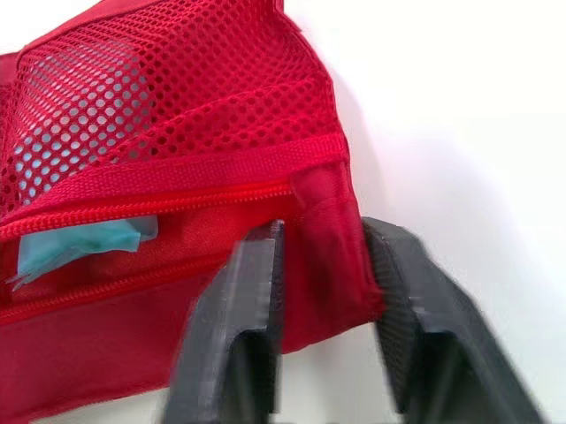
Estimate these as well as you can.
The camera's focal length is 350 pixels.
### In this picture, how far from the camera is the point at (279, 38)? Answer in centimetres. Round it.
Roughly 13 centimetres from the viewpoint.

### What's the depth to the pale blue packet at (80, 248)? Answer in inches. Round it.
Close to 4 inches.

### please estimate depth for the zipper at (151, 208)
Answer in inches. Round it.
The camera is 4 inches from the zipper at (151, 208).

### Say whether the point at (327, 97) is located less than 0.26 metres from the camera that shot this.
Yes

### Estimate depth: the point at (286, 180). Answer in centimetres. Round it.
10 centimetres from the camera.

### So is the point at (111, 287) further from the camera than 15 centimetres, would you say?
No

